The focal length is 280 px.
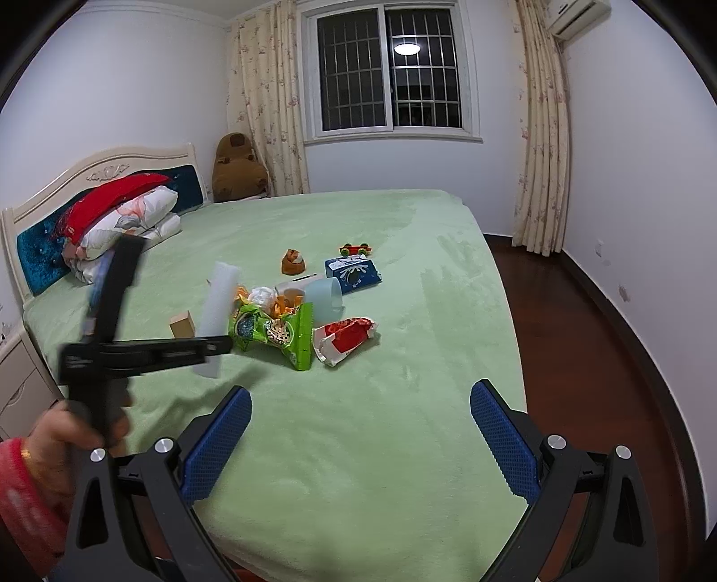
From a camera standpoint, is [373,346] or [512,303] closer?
[373,346]

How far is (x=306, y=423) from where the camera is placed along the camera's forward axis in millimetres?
236

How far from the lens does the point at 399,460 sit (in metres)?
0.201

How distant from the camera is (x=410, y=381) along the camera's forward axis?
27.7 cm

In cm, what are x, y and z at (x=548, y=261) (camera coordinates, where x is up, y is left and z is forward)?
(41.0, -155.0, 188.4)

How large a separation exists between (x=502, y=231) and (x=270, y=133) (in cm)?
223.4

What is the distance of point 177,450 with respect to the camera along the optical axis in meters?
0.062

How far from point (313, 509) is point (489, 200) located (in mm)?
2376

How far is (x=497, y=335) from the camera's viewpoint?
34.0 centimetres

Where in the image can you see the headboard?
(40,233)

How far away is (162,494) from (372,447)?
192 mm

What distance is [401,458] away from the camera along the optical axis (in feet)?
0.660

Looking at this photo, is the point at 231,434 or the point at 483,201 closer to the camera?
the point at 231,434

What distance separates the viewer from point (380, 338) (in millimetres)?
342

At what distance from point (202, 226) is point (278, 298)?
1276 millimetres

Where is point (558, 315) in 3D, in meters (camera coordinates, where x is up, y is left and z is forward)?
(-0.025, -1.107, 1.263)

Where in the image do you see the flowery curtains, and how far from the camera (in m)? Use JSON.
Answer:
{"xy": [268, 98], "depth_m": 1.834}

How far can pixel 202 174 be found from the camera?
191.8 cm

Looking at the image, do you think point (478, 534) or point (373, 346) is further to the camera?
point (373, 346)
